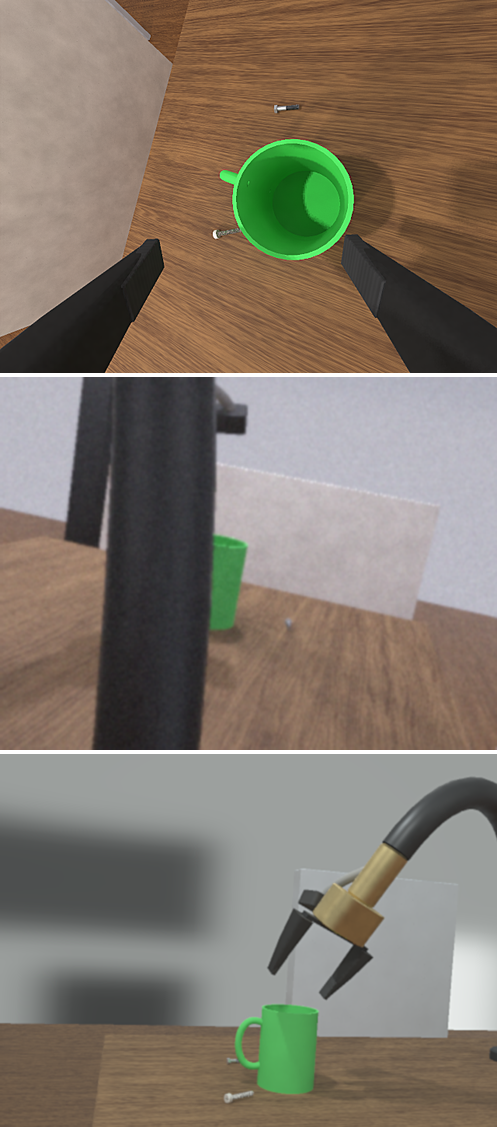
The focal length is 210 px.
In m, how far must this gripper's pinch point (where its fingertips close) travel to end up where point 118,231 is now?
0.656

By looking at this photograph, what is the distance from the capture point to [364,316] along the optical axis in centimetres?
21.1

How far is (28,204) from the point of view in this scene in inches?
16.68

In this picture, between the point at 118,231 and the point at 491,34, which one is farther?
the point at 118,231

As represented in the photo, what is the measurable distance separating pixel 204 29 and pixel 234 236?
0.324 metres

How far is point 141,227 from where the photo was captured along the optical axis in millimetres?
332

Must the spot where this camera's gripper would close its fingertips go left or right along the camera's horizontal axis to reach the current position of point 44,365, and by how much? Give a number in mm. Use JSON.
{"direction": "left", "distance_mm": 49}

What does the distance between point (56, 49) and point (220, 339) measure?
1.963ft

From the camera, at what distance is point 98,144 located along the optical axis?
520 millimetres

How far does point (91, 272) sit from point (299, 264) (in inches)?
24.22

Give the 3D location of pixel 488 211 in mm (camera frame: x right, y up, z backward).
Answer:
(215, -22, -186)

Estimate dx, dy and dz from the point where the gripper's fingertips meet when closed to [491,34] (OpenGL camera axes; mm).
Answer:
(232, 180, -94)

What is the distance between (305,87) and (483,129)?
0.579ft

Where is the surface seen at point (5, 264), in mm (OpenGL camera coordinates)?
(-483, -153, -411)

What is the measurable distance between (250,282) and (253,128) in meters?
0.200

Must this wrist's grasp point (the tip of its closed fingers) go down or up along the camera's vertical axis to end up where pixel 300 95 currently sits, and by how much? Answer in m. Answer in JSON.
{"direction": "up", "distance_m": 0.148}

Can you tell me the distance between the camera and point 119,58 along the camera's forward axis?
519 millimetres

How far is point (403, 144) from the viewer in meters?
0.215

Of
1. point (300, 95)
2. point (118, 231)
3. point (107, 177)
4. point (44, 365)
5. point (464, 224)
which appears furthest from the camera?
point (118, 231)

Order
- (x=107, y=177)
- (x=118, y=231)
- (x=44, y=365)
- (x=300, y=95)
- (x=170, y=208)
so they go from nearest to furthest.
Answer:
(x=44, y=365)
(x=300, y=95)
(x=170, y=208)
(x=107, y=177)
(x=118, y=231)

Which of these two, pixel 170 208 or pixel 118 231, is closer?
pixel 170 208

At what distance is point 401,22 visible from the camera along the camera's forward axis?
8.99 inches

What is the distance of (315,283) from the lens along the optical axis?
9.11 inches

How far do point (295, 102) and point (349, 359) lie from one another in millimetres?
291

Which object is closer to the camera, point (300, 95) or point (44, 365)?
point (44, 365)

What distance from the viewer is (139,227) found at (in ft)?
1.094

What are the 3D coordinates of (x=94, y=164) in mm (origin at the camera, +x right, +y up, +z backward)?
(-387, 56, -520)
